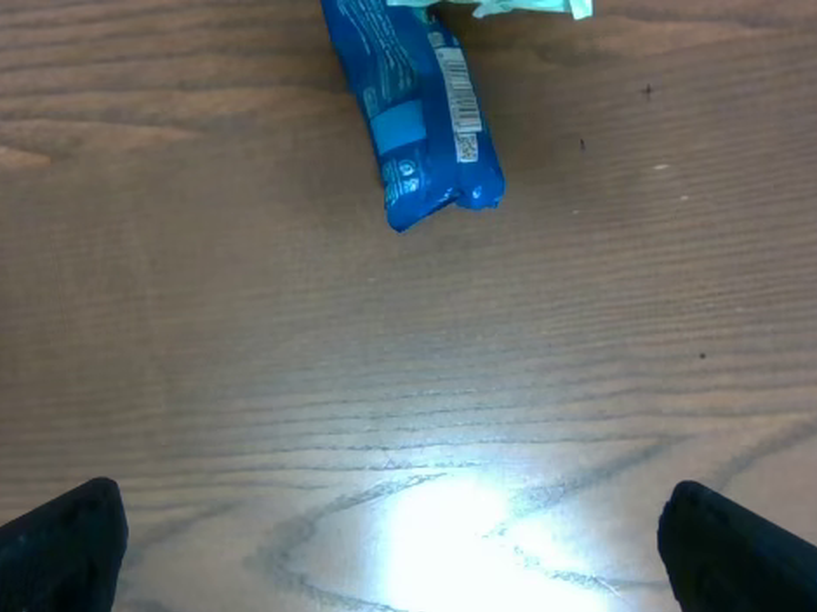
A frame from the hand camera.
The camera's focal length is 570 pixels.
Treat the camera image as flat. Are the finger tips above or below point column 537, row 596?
above
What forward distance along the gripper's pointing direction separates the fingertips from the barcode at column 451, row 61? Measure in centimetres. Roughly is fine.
18 centimetres
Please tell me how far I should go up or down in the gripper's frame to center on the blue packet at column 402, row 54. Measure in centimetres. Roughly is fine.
up: 7 centimetres
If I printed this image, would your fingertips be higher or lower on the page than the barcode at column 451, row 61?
lower
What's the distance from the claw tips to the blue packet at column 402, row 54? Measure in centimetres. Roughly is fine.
20 centimetres
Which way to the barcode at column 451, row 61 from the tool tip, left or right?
right
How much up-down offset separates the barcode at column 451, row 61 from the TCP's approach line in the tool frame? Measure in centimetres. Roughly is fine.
up: 6 centimetres
